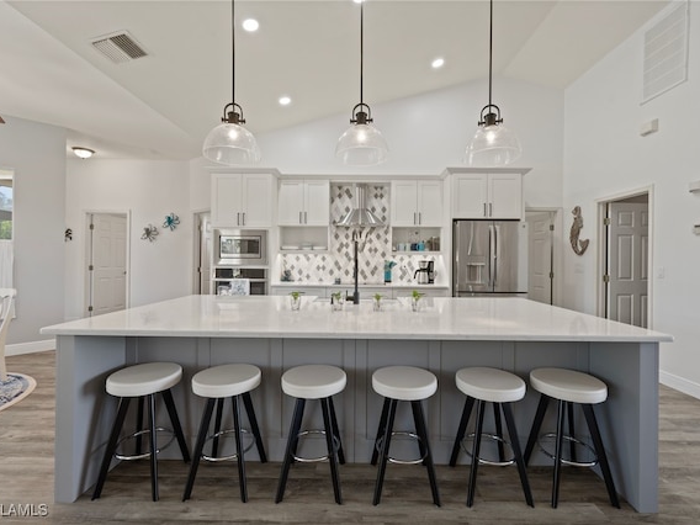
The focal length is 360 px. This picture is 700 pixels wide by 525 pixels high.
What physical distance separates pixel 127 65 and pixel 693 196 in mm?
5474

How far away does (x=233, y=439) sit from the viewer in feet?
7.02

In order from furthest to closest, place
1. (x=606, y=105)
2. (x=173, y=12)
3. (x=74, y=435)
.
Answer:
(x=606, y=105) → (x=173, y=12) → (x=74, y=435)

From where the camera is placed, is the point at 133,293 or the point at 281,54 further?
the point at 133,293

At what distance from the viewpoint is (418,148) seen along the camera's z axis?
5357 millimetres

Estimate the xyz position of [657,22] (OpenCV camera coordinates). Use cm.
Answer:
(319, -248, 361)

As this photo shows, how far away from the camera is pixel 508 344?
2.07 m

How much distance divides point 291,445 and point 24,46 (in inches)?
153

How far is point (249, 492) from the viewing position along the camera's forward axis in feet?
6.08

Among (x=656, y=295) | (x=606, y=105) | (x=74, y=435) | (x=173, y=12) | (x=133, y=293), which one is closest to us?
(x=74, y=435)

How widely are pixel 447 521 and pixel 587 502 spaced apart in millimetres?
737

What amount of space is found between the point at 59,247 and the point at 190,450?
417 cm

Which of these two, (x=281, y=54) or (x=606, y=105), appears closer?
(x=281, y=54)

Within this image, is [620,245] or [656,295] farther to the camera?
[620,245]

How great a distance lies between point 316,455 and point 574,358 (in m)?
1.64

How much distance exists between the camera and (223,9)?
116 inches

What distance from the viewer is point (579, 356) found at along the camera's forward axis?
6.80 feet

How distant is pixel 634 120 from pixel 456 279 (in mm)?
2685

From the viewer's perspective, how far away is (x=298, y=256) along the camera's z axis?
5381 mm

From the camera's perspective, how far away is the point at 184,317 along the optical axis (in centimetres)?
201

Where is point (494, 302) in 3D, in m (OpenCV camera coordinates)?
(1.18, 0.33, 2.87)

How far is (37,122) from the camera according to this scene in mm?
4640

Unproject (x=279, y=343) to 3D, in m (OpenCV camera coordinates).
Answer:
(-0.42, 0.48, 2.11)
